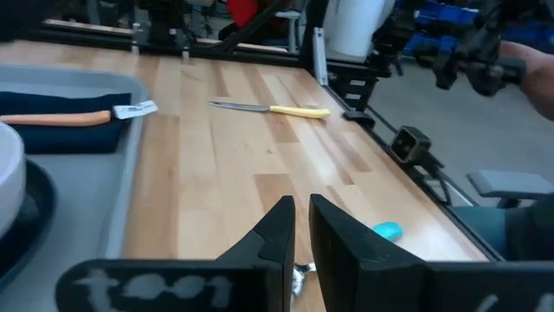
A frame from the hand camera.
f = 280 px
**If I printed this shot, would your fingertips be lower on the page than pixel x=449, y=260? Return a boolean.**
false

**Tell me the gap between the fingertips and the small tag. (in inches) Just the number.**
13.2

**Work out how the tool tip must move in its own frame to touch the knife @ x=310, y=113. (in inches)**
right: 1.8, then down: 1.6, then forward: 16.2

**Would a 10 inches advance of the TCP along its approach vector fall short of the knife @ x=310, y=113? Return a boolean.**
true

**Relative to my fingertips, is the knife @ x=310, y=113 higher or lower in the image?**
higher

